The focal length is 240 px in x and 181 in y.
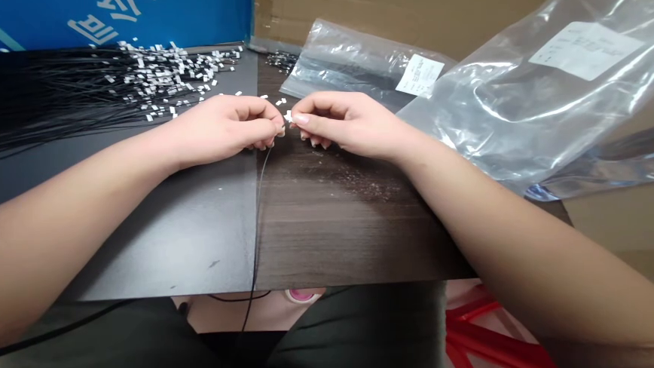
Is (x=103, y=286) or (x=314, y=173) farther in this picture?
(x=314, y=173)

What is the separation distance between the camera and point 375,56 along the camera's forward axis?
333 millimetres

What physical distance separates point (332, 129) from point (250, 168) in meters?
0.110

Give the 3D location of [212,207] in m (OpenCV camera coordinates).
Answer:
(-0.117, 0.032, 0.234)

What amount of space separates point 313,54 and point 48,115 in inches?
14.37

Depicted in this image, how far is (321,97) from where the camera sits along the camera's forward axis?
0.228 meters

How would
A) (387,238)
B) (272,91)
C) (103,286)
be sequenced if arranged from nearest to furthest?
(103,286)
(387,238)
(272,91)

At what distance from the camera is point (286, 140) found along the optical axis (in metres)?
0.294

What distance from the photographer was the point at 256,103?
21.4cm

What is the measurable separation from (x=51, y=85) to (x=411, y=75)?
1.544 ft

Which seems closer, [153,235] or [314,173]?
[153,235]

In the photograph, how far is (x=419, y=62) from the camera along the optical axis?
0.349 meters

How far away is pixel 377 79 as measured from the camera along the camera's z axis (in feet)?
1.141

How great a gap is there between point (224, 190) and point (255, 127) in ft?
0.328

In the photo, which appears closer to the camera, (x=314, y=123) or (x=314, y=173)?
(x=314, y=123)

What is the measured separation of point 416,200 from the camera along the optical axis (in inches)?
12.14

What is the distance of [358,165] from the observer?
1.014 ft

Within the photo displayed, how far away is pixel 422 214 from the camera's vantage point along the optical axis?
0.305 metres

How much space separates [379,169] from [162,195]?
10.02 inches

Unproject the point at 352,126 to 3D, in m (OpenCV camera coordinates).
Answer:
(0.023, -0.069, 0.218)

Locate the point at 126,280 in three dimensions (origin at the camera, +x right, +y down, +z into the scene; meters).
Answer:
(-0.170, 0.108, 0.191)

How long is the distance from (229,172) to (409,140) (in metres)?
0.188

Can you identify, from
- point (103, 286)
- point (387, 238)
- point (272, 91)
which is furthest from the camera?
point (272, 91)
